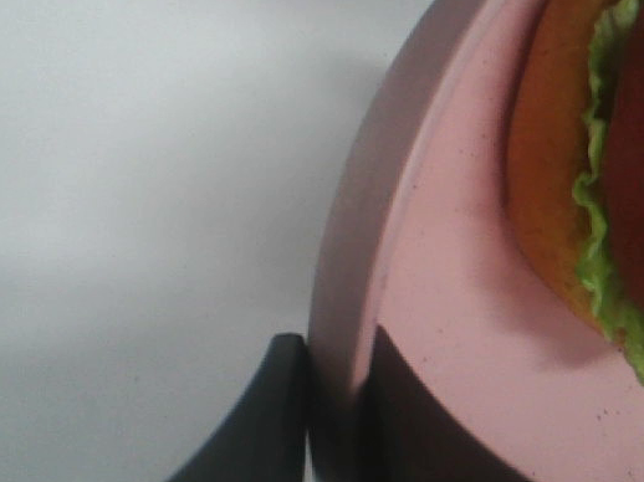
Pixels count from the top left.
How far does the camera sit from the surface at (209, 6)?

about 0.21 m

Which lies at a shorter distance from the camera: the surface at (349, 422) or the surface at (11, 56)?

the surface at (349, 422)

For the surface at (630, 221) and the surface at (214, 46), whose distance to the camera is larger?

the surface at (214, 46)

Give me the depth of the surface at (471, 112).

about 0.14 m

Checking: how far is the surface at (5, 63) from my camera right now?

about 0.17 m

